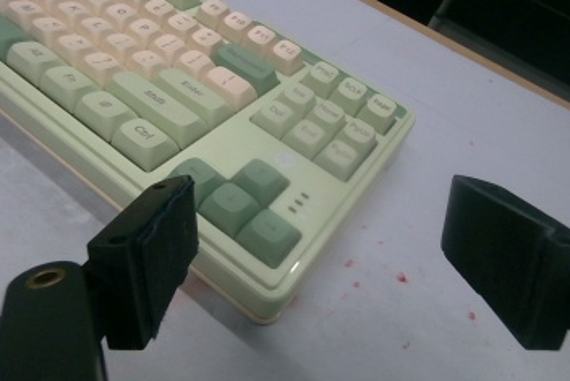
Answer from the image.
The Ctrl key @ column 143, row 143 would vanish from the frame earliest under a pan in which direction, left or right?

Right.

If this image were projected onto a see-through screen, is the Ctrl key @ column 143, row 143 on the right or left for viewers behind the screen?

Right.

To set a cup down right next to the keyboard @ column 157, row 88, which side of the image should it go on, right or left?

Left.

